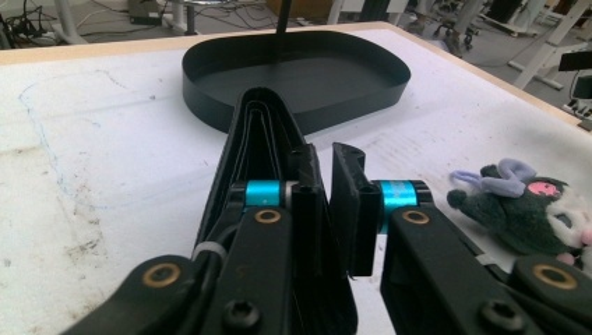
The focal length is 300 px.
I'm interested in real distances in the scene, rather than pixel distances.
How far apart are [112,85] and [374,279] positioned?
28.6cm

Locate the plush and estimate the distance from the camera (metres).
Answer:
[513, 205], 0.225 metres

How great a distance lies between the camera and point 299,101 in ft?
1.112

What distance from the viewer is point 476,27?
3615mm

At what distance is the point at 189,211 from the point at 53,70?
215 millimetres

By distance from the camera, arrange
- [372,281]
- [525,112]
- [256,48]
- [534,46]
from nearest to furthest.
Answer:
[372,281] → [256,48] → [525,112] → [534,46]

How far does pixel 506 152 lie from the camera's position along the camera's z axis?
354 millimetres

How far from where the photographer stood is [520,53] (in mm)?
3321

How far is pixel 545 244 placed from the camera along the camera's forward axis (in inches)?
8.40

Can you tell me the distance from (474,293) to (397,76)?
0.407 metres

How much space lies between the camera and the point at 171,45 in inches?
14.56

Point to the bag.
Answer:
[259,131]

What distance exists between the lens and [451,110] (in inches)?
15.93

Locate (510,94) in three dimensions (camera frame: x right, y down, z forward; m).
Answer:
(0.357, -0.122, 0.501)

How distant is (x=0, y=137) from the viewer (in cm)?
21.5

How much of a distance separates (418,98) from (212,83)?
269mm

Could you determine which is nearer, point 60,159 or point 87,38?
point 60,159

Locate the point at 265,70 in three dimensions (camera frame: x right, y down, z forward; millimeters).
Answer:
(-37, -120, 374)

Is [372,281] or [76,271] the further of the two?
[372,281]
